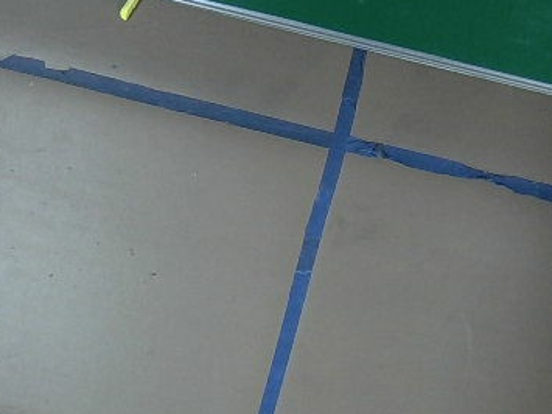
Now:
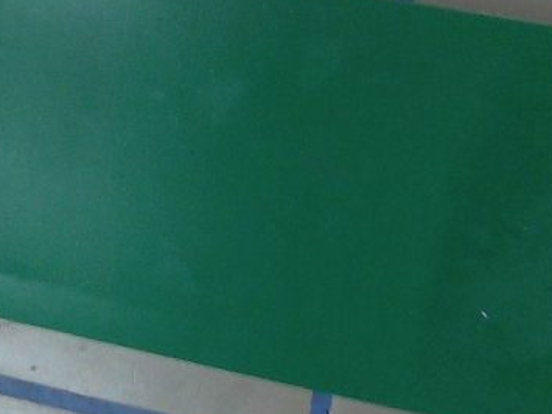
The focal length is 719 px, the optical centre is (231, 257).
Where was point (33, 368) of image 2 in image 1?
[114, 66]
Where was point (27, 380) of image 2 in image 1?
[108, 76]
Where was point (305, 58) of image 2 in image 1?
out of view
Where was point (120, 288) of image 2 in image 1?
out of view
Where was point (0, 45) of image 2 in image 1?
out of view
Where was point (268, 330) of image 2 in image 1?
out of view
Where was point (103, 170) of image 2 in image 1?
out of view
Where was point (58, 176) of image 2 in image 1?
out of view
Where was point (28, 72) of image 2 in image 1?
out of view
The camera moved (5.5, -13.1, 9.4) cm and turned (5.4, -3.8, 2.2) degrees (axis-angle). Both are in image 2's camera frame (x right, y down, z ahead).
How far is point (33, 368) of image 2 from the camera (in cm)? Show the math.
Same point in image 1: (114, 66)
Lens distortion: small
Corrected for the turn = (114, 66) rotated by (-5.4, 3.8, -2.2) degrees = (159, 142)
Disparity in y = 142 - 368 = -226 px
Pixels from centre = 142 - 257 = -115 px
Depth = (focal length × move down - pixels from centre × move ahead) / disparity = (719 × (-13.1) - (-115) × 9.4) / (-226) = (-9418.9 - (-1081)) / (-226) = -8337.9 / (-226) = 36.9 cm
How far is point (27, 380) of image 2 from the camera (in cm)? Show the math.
Same point in image 1: (108, 76)
Lens distortion: small
Corrected for the turn = (108, 76) rotated by (-5.4, 3.8, -2.2) degrees = (153, 152)
Disparity in y = 152 - 380 = -228 px
Pixels from centre = 152 - 257 = -105 px
Depth = (focal length × move down - pixels from centre × move ahead) / disparity = (719 × (-13.1) - (-105) × 9.4) / (-228) = (-9418.9 - (-987)) / (-228) = -8431.9 / (-228) = 37.0 cm
